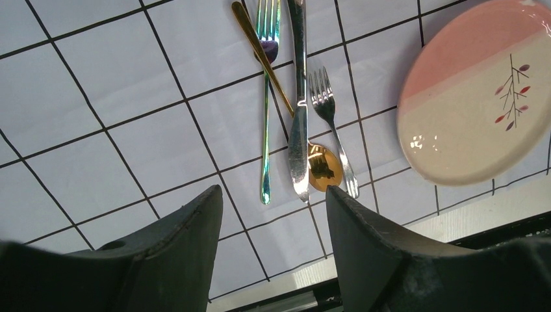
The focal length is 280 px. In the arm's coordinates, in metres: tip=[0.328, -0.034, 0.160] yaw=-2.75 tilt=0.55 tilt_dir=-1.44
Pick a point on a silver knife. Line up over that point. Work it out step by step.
Silver knife: pixel (299, 128)
Going straight down, the gripper lands at: (252, 124)
Gap right in the image ≈ 0.049 m
Gap up in the image ≈ -0.005 m
Image right, in the arm's axes = (cos(yaw), sin(yaw)) = (cos(-2.75), sin(-2.75)) = (-0.924, -0.382)
Image up, in the arm's axes = (-sin(yaw), cos(yaw)) = (0.382, -0.924)
Move = gap right × image right + gap up × image up = 0.049 × (-0.924, -0.382) + (-0.005) × (0.382, -0.924) = (-0.047, -0.014) m
Target = tip + move = (0.328, -0.034) + (-0.047, -0.014) = (0.281, -0.048) m
Length of the move = √((-0.047)² + (-0.014)²) = 0.049 m
Lined up before the move (within 0.02 m)? 0.049 ≥ 0.02, so no
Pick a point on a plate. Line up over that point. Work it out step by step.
Plate: pixel (475, 104)
Going straight down, the gripper lands at: (252, 124)
Gap right in the image ≈ 0.255 m
Gap up in the image ≈ 0.015 m
Image right, in the arm's axes = (cos(yaw), sin(yaw)) = (cos(-2.75), sin(-2.75)) = (-0.924, -0.382)
Image up, in the arm's axes = (-sin(yaw), cos(yaw)) = (0.382, -0.924)
Move = gap right × image right + gap up × image up = 0.255 × (-0.924, -0.382) + 0.015 × (0.382, -0.924) = (-0.230, -0.111) m
Target = tip + move = (0.328, -0.034) + (-0.230, -0.111) = (0.098, -0.145) m
Length of the move = √((-0.230)² + (-0.111)²) = 0.255 m
Lined up before the move (within 0.02 m)? 0.255 ≥ 0.02, so no
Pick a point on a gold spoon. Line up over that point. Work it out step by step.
Gold spoon: pixel (326, 169)
Going straight down, the gripper lands at: (252, 124)
Gap right in the image ≈ 0.081 m
Gap up in the image ≈ -0.054 m
Image right, in the arm's axes = (cos(yaw), sin(yaw)) = (cos(-2.75), sin(-2.75)) = (-0.924, -0.382)
Image up, in the arm's axes = (-sin(yaw), cos(yaw)) = (0.382, -0.924)
Move = gap right × image right + gap up × image up = 0.081 × (-0.924, -0.382) + (-0.054) × (0.382, -0.924) = (-0.095, 0.019) m
Target = tip + move = (0.328, -0.034) + (-0.095, 0.019) = (0.233, -0.015) m
Length of the move = √((-0.095)² + 0.019²) = 0.097 m
Lined up before the move (within 0.02 m)? 0.097 ≥ 0.02, so no
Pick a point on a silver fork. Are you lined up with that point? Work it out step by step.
Silver fork: pixel (322, 94)
Going straight down, the gripper lands at: (252, 124)
Gap right in the image ≈ 0.074 m
Gap up in the image ≈ 0.029 m
Image right, in the arm's axes = (cos(yaw), sin(yaw)) = (cos(-2.75), sin(-2.75)) = (-0.924, -0.382)
Image up, in the arm's axes = (-sin(yaw), cos(yaw)) = (0.382, -0.924)
Move = gap right × image right + gap up × image up = 0.074 × (-0.924, -0.382) + 0.029 × (0.382, -0.924) = (-0.057, -0.055) m
Target = tip + move = (0.328, -0.034) + (-0.057, -0.055) = (0.271, -0.089) m
Length of the move = √((-0.057)² + (-0.055)²) = 0.079 m
Lined up (within 0.02 m)? 0.079 ≥ 0.02, so no
